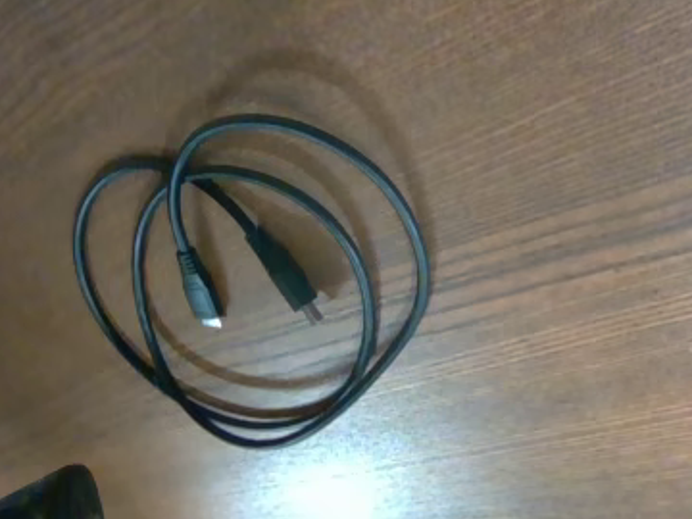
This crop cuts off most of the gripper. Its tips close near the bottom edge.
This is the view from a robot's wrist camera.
### Estimate the left/right move needed to align the gripper with the black plug located at [281, 266].
Options: 5.8 cm to the left | 5.8 cm to the right
5.8 cm to the left

### how much further forward from the fingertips to the black plug located at [281, 266]
Options: 19.2 cm | 29.9 cm
19.2 cm

